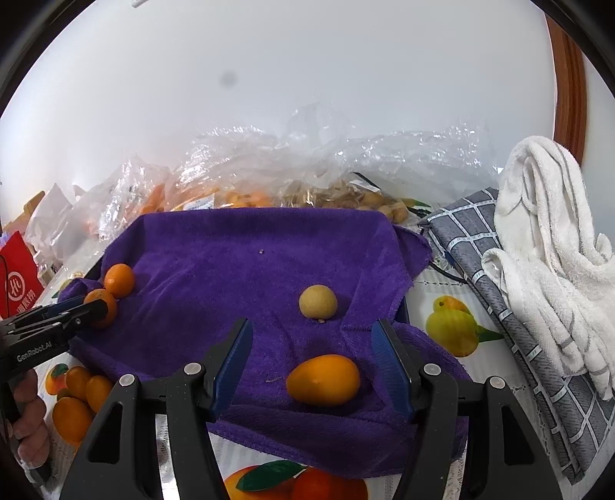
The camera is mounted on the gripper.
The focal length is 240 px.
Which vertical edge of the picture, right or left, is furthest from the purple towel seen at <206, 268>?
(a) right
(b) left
a

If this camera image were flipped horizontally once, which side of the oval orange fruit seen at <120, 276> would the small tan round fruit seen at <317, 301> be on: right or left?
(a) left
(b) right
a

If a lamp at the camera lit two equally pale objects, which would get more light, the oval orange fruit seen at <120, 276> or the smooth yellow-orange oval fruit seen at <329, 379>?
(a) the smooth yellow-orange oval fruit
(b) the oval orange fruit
a

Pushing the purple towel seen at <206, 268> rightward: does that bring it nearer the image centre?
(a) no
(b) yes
b

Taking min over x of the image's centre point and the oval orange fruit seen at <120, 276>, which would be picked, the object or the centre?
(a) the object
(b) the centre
a

